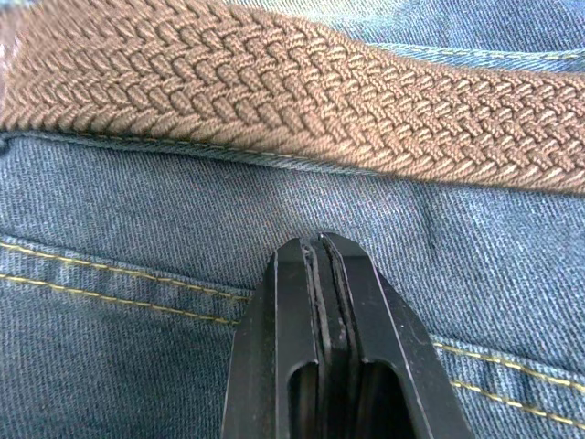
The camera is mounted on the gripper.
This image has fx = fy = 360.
From where the picture was taken, the spot at pixel <350, 212> is about 4 in away.
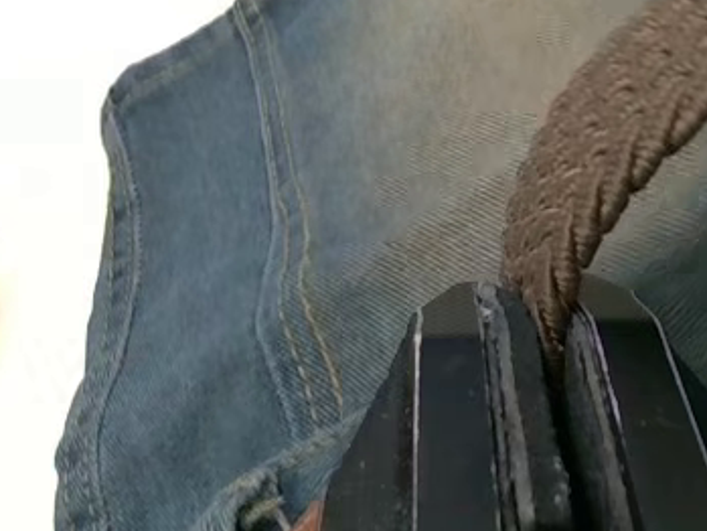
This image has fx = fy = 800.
From where the picture was taken, the spot at pixel <687, 55> is about 3 in away.
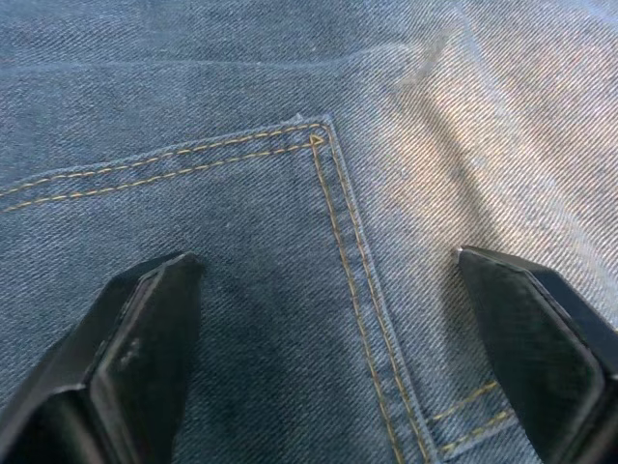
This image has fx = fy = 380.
From where the picture was taken, the spot at pixel <200, 276> is about 4 in away.
